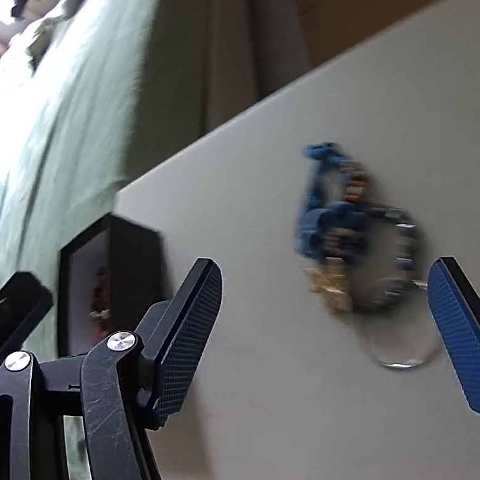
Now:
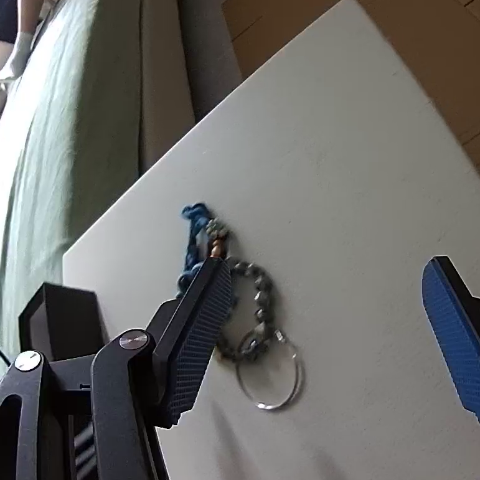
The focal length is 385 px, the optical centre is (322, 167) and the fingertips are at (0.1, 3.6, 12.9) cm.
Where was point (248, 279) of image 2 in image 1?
[387, 223]
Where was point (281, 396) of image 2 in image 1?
[412, 355]
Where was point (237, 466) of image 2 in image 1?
[343, 431]
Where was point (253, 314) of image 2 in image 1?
[390, 261]
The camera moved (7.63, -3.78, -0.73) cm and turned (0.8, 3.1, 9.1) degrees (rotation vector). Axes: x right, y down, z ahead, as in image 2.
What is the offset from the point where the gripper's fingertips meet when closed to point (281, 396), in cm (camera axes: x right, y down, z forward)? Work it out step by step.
Match in image 1: (412, 355)
Lens distortion: too large to triangulate
Estimated depth ≈ 18.8 cm
Right of the camera ≈ -2.3 cm
Down from the camera ≈ 12.9 cm
From the fingertips = (right, down, depth) − fingertips = (-2.3, 12.9, 18.8) − (0.1, 3.6, 12.9) = (-2.4, 9.3, 5.9) cm
Between the fingers? no
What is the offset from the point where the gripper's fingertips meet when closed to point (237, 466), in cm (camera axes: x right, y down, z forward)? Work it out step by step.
Match in image 1: (343, 431)
Lens distortion: too large to triangulate
Estimated depth ≈ 18.4 cm
Right of the camera ≈ -5.4 cm
Down from the camera ≈ 18.9 cm
From the fingertips = (right, down, depth) − fingertips = (-5.4, 18.9, 18.4) − (0.1, 3.6, 12.9) = (-5.5, 15.3, 5.5) cm
Between the fingers? no
